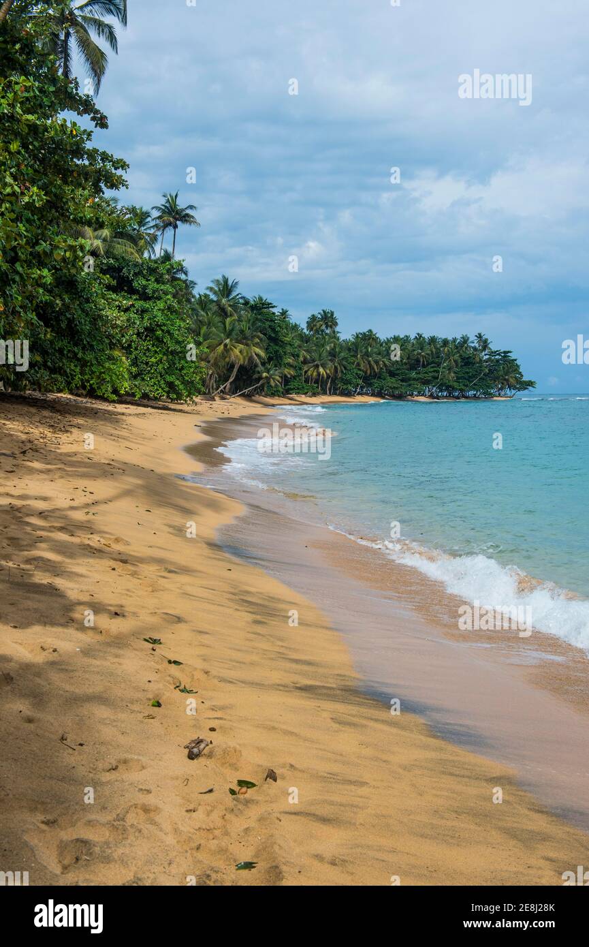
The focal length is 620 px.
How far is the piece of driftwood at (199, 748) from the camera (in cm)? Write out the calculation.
Opposite edges: (188, 759), (210, 739)
Physical size ≈ 17.3 cm
Apparent size = √((210 − 188)² + (759 − 739)²) = 30 px
Distance from the camera = focal length × physical size ÷ apparent size = 620 × 17.3 ÷ 30 = 357.5 cm
